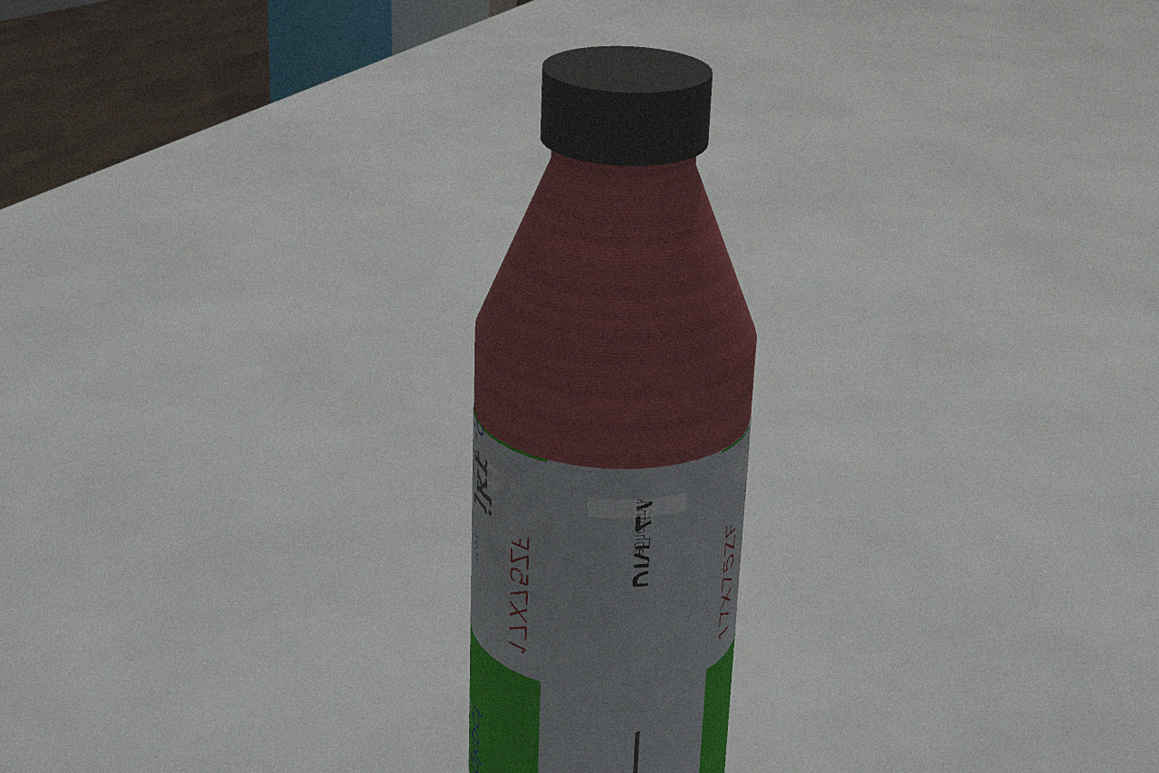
the bottle at pixel <610, 440> depth (from camera) - 14 in
point <618, 410> depth (from camera) - 14 in
point <747, 278> depth (from camera) - 28 in
point <631, 116> depth (from camera) - 14 in
point <728, 644> depth (from camera) - 16 in
point <710, 435> depth (from camera) - 14 in
point <730, 678> camera range - 16 in
